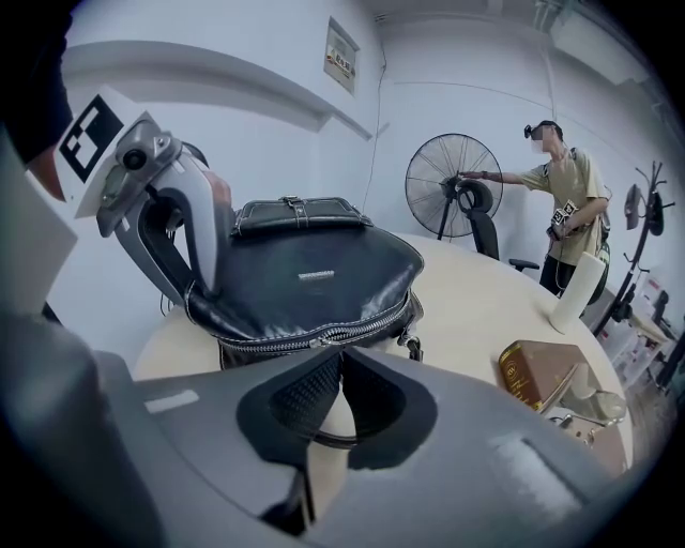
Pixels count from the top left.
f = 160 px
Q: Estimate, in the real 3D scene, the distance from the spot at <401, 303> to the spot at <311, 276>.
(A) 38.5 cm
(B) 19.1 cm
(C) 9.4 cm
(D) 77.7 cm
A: C
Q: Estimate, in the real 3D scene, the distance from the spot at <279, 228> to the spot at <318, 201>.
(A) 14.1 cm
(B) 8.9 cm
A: B
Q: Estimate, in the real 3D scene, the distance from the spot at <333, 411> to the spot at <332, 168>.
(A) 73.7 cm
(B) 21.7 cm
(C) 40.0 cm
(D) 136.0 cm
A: D
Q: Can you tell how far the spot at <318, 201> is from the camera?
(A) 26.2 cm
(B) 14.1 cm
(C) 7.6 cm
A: A
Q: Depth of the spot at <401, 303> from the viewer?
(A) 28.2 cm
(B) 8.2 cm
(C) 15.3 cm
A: C
